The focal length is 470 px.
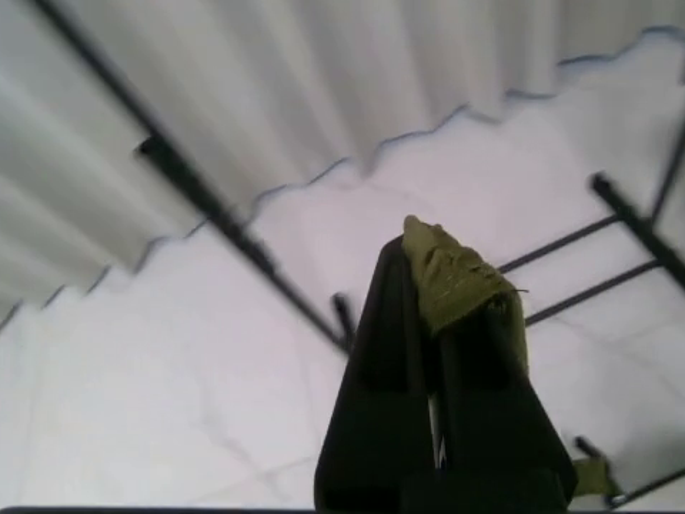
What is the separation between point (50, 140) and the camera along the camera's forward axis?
1.18 meters

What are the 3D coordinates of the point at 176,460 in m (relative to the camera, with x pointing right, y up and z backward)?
(-0.395, -0.489, -1.133)

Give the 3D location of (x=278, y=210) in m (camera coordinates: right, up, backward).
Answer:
(-0.189, 0.143, -1.443)

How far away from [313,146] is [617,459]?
1065 millimetres

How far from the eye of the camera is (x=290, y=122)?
1.27 m

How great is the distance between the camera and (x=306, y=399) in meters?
1.10

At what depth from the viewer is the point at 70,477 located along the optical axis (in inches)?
47.43

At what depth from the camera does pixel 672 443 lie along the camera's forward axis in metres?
0.81

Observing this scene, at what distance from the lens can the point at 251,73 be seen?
1140mm

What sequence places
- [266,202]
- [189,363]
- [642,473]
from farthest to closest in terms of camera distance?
[266,202] → [189,363] → [642,473]

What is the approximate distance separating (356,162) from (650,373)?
90.1 centimetres

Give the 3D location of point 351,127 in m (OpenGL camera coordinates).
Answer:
(0.031, 0.357, -1.278)

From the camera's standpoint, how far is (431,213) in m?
1.24

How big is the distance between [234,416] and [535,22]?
4.071ft

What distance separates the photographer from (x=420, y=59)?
3.938 ft

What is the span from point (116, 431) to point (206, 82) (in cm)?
91.9

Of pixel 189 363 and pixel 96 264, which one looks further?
pixel 96 264

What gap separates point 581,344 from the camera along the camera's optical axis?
94.8 centimetres

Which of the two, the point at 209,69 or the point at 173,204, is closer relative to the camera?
the point at 209,69

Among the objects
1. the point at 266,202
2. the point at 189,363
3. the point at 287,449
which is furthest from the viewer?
the point at 266,202

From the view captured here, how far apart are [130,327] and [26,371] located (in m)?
0.35

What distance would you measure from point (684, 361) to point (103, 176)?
1.45m

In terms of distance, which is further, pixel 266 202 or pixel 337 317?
pixel 266 202
